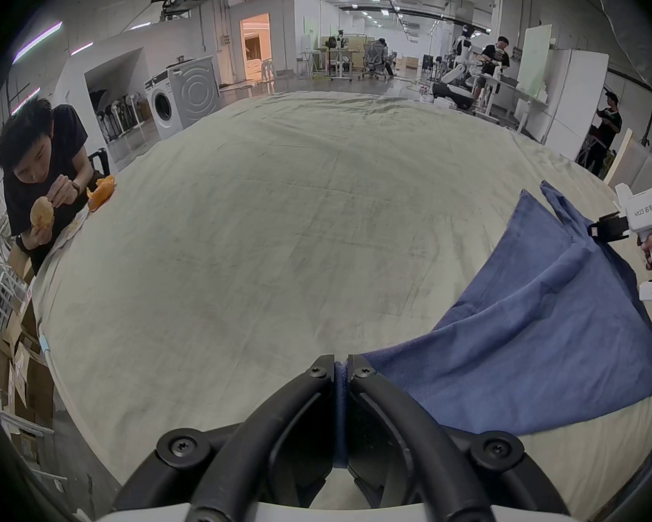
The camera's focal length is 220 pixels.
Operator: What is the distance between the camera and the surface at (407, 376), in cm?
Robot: 12.8 cm
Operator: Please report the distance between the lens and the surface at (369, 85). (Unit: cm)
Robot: 347.4 cm
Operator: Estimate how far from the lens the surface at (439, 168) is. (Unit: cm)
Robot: 30.8 cm
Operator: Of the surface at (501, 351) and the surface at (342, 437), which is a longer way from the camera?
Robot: the surface at (501, 351)
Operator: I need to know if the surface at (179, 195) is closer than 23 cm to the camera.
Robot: no
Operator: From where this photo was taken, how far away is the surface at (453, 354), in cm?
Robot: 13.0 cm
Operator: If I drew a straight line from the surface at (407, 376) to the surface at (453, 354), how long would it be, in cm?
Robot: 3.7 cm
